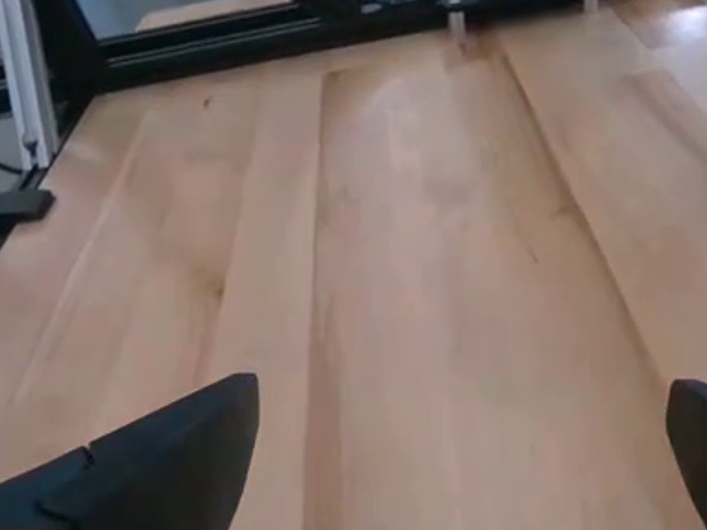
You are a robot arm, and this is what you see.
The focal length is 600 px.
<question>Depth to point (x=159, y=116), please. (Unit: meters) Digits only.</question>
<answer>0.479</answer>
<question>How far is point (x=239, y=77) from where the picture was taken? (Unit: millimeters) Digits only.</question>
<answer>503</answer>
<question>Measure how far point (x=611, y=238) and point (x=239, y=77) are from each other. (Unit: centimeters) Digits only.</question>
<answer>33.9</answer>
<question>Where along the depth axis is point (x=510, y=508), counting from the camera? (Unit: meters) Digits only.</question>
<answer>0.194</answer>
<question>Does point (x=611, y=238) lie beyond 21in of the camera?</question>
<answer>No</answer>
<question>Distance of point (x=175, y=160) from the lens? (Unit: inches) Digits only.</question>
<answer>16.6</answer>
